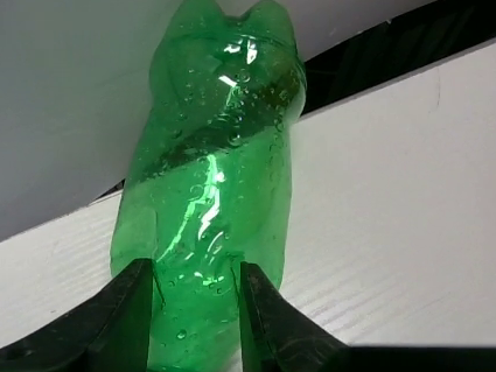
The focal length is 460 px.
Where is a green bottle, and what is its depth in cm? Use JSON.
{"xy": [207, 192], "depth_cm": 14.5}
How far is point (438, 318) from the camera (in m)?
0.18
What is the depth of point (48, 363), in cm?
7.0
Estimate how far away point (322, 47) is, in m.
0.24
